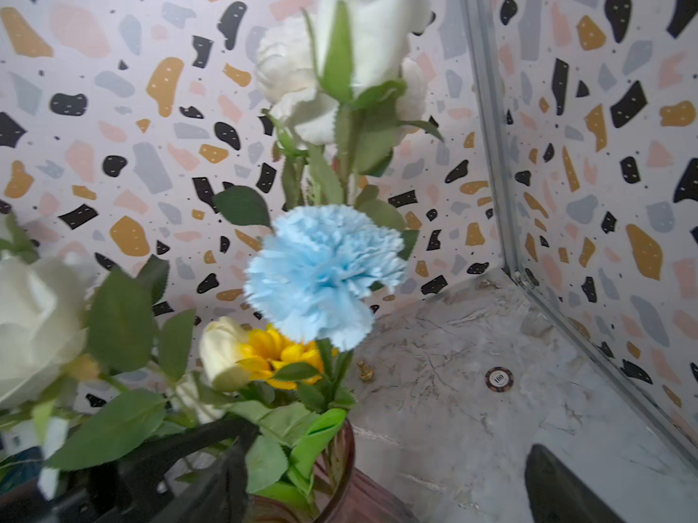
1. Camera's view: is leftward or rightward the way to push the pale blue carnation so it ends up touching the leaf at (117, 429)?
leftward
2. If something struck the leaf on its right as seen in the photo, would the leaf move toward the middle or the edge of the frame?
the edge
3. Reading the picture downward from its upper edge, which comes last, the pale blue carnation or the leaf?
the leaf
